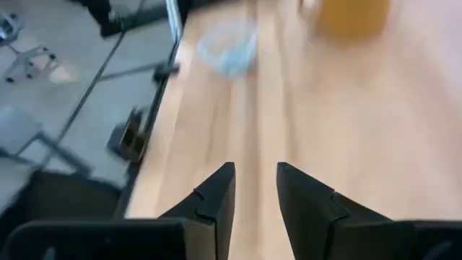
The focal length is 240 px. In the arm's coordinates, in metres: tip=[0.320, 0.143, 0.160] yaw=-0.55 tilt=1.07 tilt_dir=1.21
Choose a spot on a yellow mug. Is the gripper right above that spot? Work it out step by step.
Yellow mug: pixel (350, 19)
Spot straight below the gripper: (296, 251)
Offset right in the image ≈ 0.133 m
Offset up in the image ≈ 0.287 m
Image right, in the arm's axes = (cos(yaw), sin(yaw)) = (cos(-0.55), sin(-0.55)) = (0.853, -0.523)
Image up, in the arm's axes = (-sin(yaw), cos(yaw)) = (0.523, 0.853)
Move = offset right × image right + offset up × image up = 0.133 × (0.853, -0.523) + 0.287 × (0.523, 0.853) = (0.264, 0.175) m
New position = tip + move = (0.320, 0.143) + (0.264, 0.175) = (0.584, 0.318) m
Length of the move = √(0.264² + 0.175²) = 0.317 m
Lined up (within 0.02 m)? 0.317 ≥ 0.02, so no
